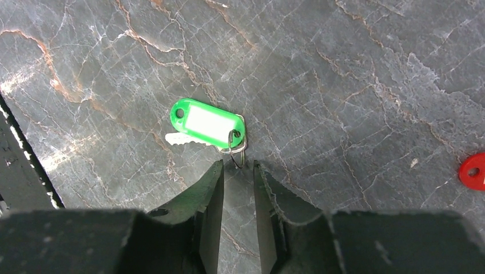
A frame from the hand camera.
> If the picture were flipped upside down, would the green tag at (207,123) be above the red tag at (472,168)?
no
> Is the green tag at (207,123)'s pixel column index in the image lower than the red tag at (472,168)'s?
yes
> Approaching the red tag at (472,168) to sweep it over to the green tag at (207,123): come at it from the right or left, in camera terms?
right
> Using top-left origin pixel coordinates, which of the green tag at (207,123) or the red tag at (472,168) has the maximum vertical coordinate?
the red tag
